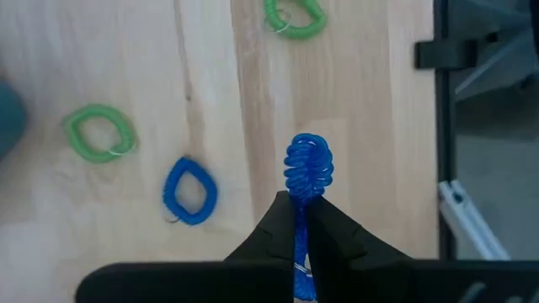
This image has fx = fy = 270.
Q1. If a detector's box slid from the green keychain at <94, 110> onto the blue keychain at <186, 165> by mistake, did it slide left or right?
A1. right

Q2. With image x growing to the right, if the target is the green keychain at <94, 110> and the gripper is at the blue keychain at <186, 165>, is the error (target x minus gripper x) negative or positive?
A2. negative

Q3. If the photo were read like a map with north at the top, which of the green keychain at <94, 110> or the blue keychain at <186, 165> would be further south?
A3. the blue keychain

